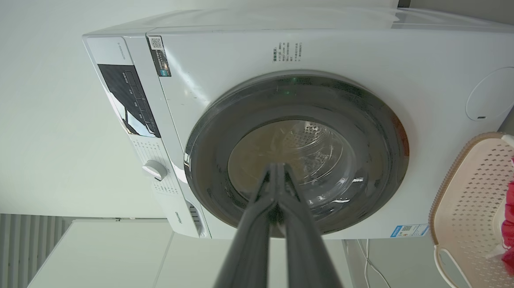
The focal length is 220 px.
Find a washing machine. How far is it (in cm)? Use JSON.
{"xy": [349, 92], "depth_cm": 36.4}
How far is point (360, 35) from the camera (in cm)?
34.7
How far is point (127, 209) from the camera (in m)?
1.536
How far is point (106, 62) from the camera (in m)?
0.380
